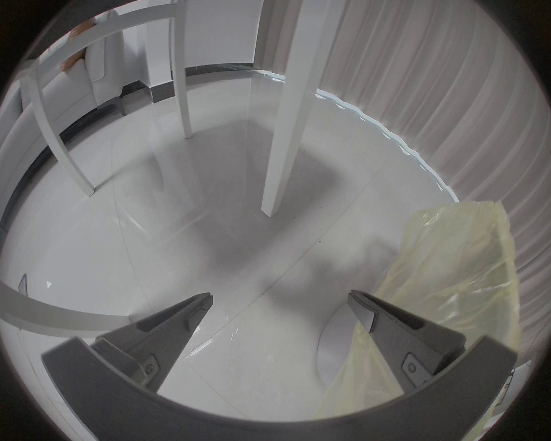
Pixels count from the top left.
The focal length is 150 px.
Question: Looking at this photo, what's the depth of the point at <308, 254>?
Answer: 269 mm

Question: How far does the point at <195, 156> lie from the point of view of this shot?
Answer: 347 mm

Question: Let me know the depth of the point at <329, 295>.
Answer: 237 mm

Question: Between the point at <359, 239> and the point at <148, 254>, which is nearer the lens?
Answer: the point at <148, 254>

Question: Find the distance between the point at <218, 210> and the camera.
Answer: 279 mm

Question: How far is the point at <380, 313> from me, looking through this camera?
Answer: 56 mm

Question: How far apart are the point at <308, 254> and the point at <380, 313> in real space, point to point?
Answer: 213 mm

